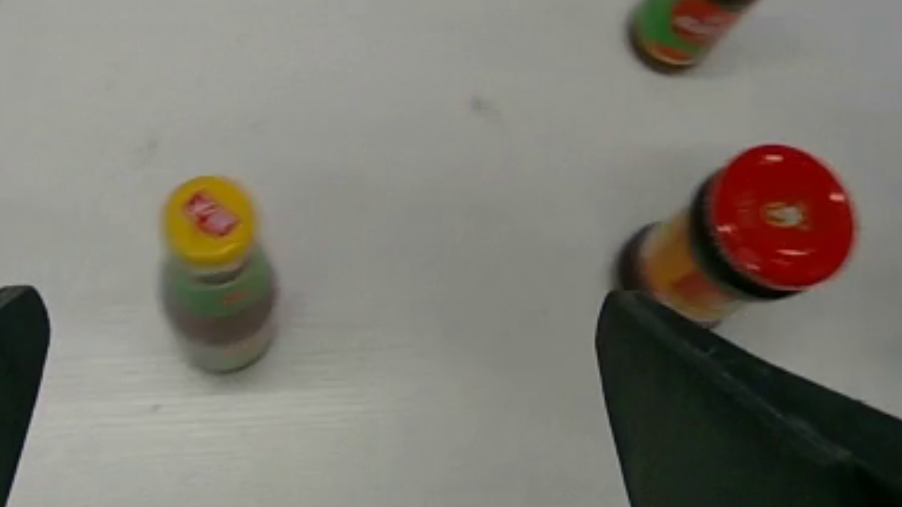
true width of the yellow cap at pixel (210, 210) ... 31 mm
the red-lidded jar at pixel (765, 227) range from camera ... 391 mm
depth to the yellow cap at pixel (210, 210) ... 315 mm
